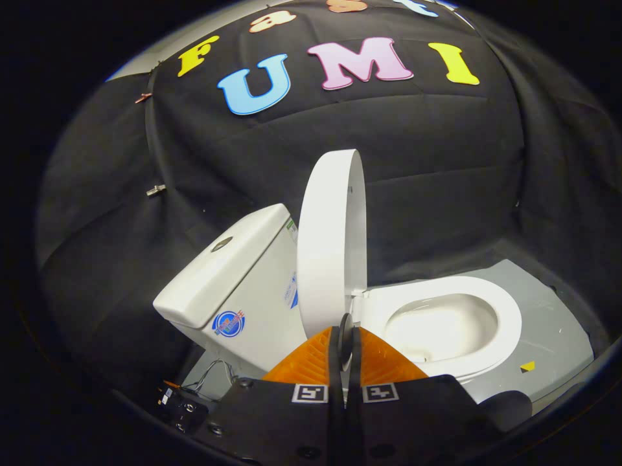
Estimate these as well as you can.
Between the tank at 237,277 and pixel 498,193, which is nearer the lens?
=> The tank at 237,277.
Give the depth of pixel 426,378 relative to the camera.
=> 5.8 centimetres.
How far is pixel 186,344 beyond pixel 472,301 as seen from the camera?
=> 55.3 centimetres.
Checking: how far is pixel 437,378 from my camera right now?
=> 5.6 centimetres.
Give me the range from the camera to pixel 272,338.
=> 33.1 centimetres.
